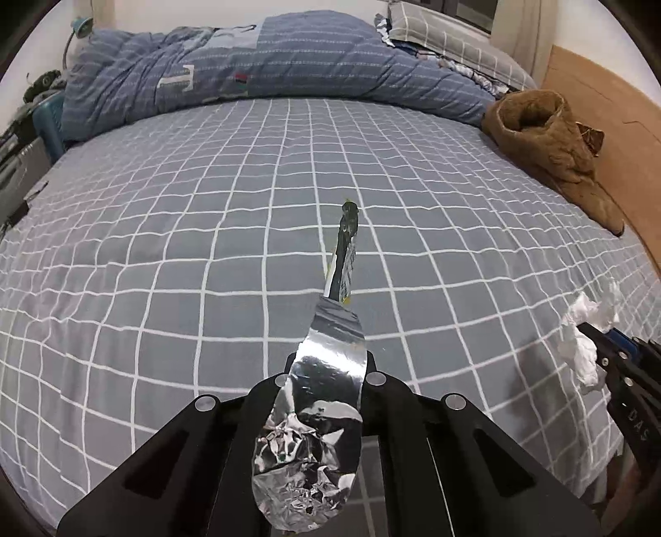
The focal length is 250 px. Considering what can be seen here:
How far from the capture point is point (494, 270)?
0.727 feet

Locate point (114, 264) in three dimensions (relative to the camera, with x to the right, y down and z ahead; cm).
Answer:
(-21.5, -0.8, 18.9)

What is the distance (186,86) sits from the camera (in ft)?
1.621

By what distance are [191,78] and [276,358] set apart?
0.765 meters

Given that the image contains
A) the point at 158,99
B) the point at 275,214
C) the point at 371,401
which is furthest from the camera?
the point at 158,99

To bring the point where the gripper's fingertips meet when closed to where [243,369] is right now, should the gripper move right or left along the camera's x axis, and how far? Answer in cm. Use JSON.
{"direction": "left", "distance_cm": 5.5}

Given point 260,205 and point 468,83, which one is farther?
point 468,83

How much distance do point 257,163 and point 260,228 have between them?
14.9 cm

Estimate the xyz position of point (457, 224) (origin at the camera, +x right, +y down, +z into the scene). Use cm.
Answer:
(14.8, -5.5, 26.3)

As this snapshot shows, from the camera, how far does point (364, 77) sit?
55.1 centimetres

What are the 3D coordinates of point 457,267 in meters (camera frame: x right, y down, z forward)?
(0.123, -0.004, 0.220)

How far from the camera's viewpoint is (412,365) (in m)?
0.161

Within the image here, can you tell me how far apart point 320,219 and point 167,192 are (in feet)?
0.681

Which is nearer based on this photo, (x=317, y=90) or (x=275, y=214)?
(x=275, y=214)

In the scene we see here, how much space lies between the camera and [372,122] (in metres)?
0.503

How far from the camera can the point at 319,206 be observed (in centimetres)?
26.3

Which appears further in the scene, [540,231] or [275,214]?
[540,231]

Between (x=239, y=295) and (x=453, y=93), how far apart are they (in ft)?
2.720

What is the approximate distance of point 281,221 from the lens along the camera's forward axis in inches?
9.55

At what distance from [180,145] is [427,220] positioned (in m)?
0.448

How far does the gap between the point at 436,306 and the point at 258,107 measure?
2.061ft

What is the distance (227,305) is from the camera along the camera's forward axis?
0.587 ft

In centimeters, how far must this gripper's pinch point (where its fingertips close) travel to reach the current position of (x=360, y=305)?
6.3

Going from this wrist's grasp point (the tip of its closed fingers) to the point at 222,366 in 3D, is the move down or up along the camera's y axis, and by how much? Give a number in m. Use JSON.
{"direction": "down", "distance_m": 0.028}

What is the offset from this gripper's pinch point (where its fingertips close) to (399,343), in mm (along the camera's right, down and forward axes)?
(51, 16, 40)

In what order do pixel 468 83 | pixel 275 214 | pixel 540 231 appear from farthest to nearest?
1. pixel 468 83
2. pixel 540 231
3. pixel 275 214

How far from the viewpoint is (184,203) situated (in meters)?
0.254
